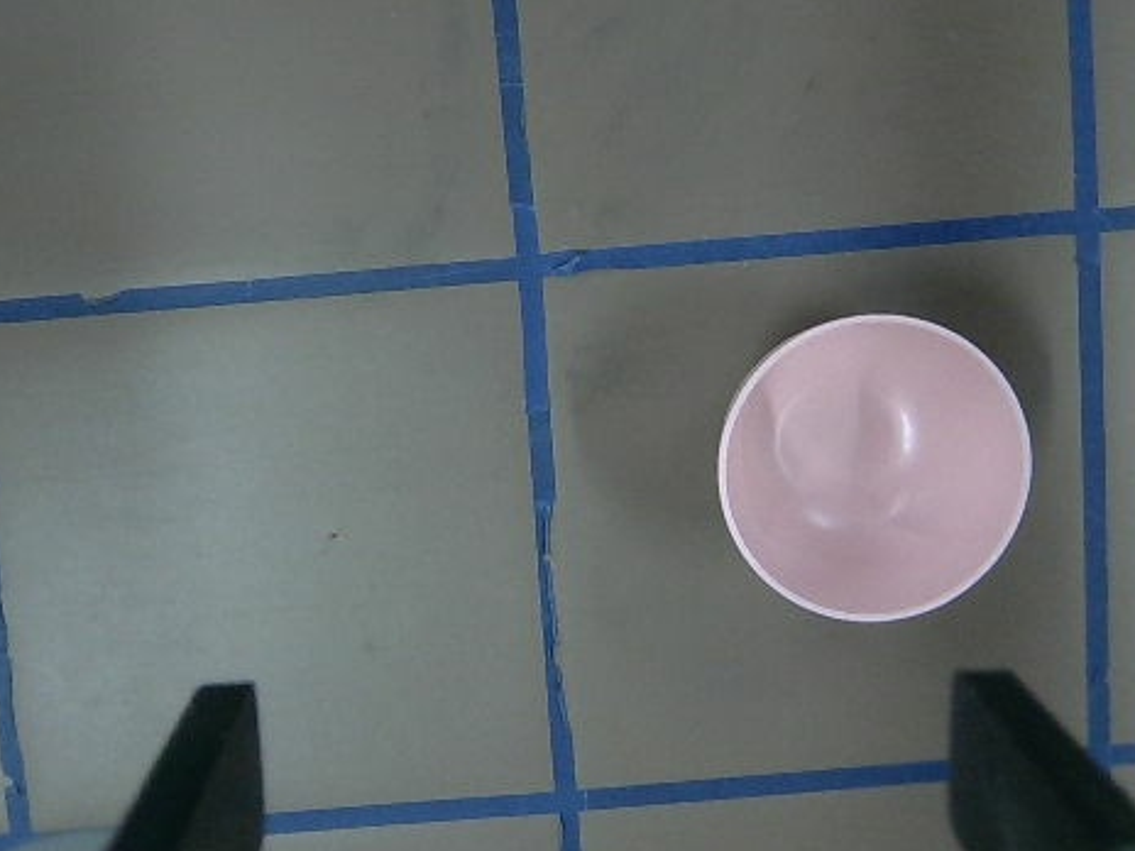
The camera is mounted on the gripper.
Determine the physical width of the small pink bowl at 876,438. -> It's about 4.7 in across.
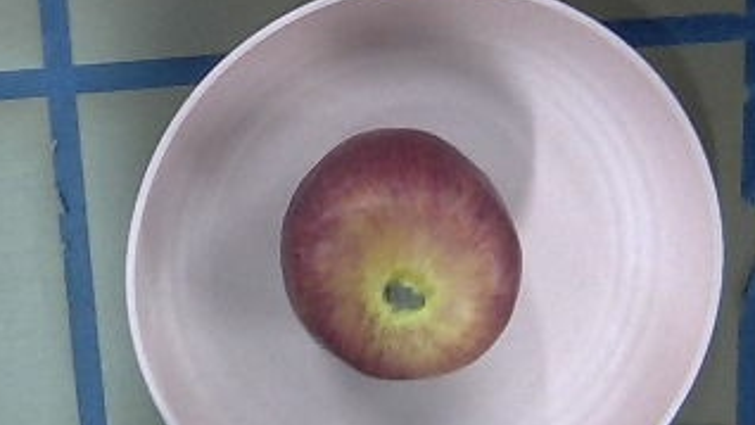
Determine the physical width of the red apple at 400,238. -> It's about 3.0 in across.
